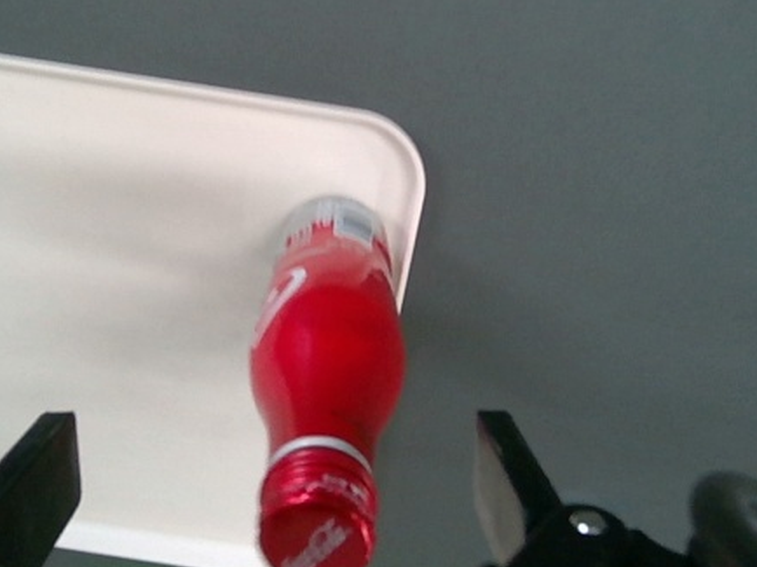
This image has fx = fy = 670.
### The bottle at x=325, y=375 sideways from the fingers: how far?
About 0.5 in right.

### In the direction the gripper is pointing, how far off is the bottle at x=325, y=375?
About 1.5 in.

